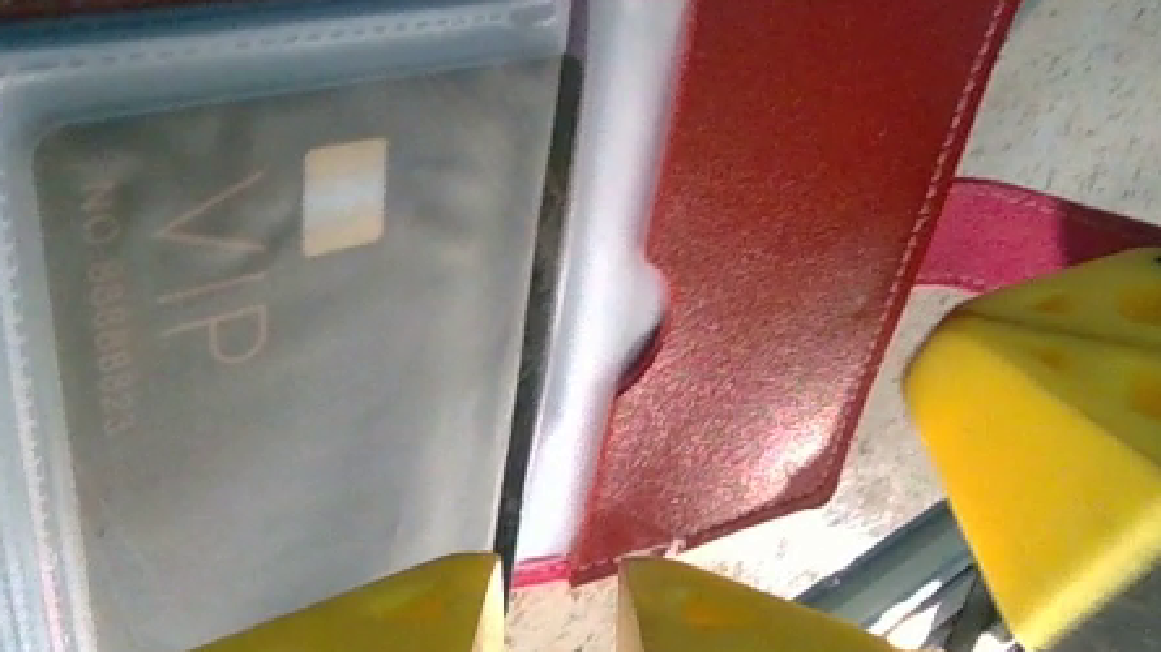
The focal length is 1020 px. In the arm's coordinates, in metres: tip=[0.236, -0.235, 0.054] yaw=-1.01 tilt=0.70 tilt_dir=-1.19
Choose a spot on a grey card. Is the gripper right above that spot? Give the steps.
Grey card: pixel (288, 275)
Spot straight below the gripper: (388, 430)
Error right in the image ≈ -0.007 m
Error up in the image ≈ 0.025 m
Image right, in the arm's axes = (cos(yaw), sin(yaw)) = (cos(-1.01), sin(-1.01)) = (0.532, -0.847)
Image up, in the arm's axes = (-sin(yaw), cos(yaw)) = (0.847, 0.532)
Move = error right × image right + error up × image up = -0.007 × (0.532, -0.847) + 0.025 × (0.847, 0.532) = (0.017, 0.019) m
Goal = tip + move = (0.236, -0.235) + (0.017, 0.019) = (0.253, -0.216) m
Distance to move = √(0.017² + 0.019²) = 0.025 m
Lined up (within 0.02 m)? 0.025 ≥ 0.02, so no
